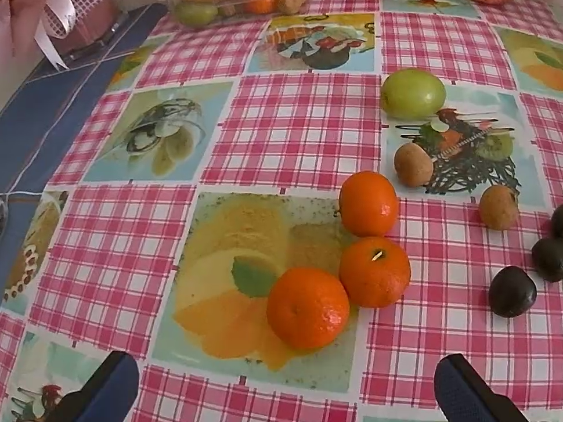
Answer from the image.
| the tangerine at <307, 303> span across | 3.9 centimeters |
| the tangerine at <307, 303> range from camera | 15.9 centimeters |
